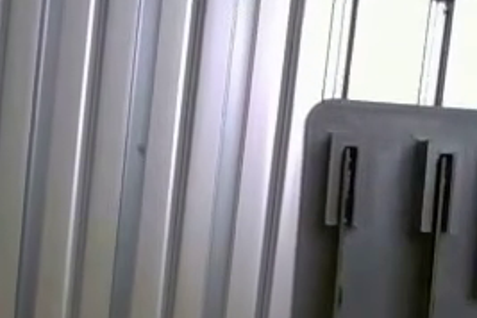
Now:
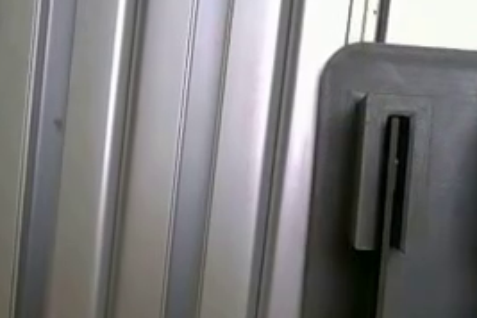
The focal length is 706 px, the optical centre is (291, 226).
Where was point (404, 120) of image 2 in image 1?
[354, 149]
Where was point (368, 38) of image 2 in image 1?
[336, 95]
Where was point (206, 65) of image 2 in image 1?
[234, 112]
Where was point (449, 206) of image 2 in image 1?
[386, 200]
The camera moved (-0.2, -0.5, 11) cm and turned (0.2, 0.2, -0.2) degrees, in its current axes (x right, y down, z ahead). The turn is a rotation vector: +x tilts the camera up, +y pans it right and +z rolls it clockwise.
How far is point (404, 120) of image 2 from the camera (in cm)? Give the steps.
Match in image 1: (354, 149)
Lens distortion: small
Without the rotation = (354, 149) rotated by (-0.2, -0.2, 0.2) degrees = (352, 152)
Parallax in x = 352 − 404 = -52 px
Pixels from centre = 352 − 291 = 61 px
Depth = (focal length × move right − pixels from centre × move ahead) ÷ parallax = (706 × (-0.2) − 61 × 11) ÷ (-52) = (-141.2 − 671) ÷ (-52) = -812.2 ÷ (-52) = 15.6 cm
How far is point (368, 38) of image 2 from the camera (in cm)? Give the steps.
Match in image 1: (336, 95)
Lens distortion: small
Without the rotation = (336, 95) rotated by (-0.2, -0.2, 0.2) degrees = (334, 98)
Parallax in y = 98 − 38 = 60 px
Pixels from centre = 98 − 226 = -128 px
Depth = (focal length × move down − pixels from centre × move ahead) ÷ parallax = (706 × (-0.5) − (-128) × 11) ÷ 60 = (-353 − (-1408)) ÷ 60 = 1055 ÷ 60 = 17.6 cm
